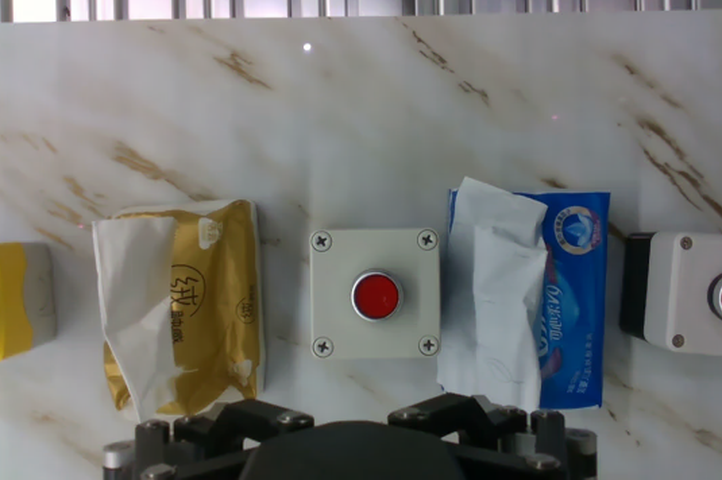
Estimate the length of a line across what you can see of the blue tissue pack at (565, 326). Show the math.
Physical size ≈ 13.6 cm
Edge pixels: (565, 193), (565, 407)
Apparent size = 407 - 193 = 214 px
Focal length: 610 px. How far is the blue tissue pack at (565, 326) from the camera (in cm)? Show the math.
Distance from the camera = focal length × physical size / apparent size = 610 × 13.6 / 214 = 38.8 cm
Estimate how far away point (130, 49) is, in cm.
42.2
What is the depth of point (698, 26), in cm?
43.1
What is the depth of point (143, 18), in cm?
42.4
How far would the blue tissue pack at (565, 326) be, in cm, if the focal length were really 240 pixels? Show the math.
Distance from the camera = focal length × physical size / apparent size = 240 × 13.6 / 214 = 15.3 cm
